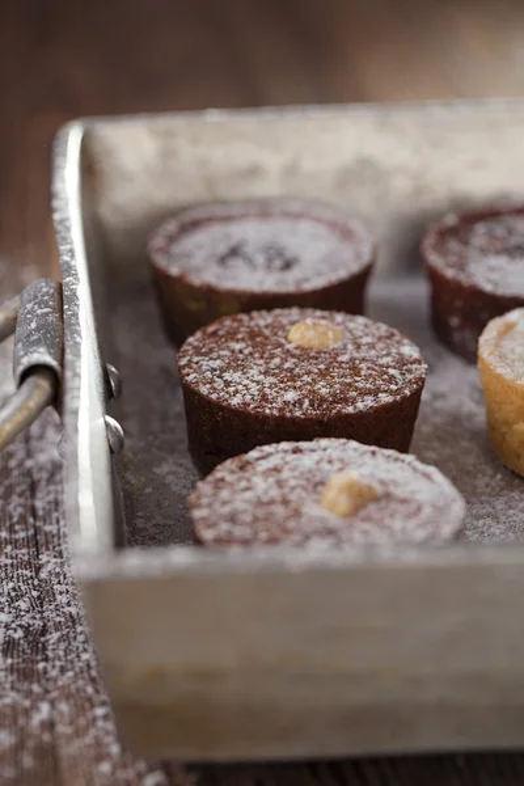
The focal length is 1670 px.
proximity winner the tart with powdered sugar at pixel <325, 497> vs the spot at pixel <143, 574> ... The spot at pixel <143, 574>
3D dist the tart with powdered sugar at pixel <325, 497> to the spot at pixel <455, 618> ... 5.4 centimetres
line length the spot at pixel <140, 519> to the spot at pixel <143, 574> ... 12.3 centimetres
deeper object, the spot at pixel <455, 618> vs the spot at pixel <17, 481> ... The spot at pixel <17, 481>
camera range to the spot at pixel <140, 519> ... 45.9 centimetres
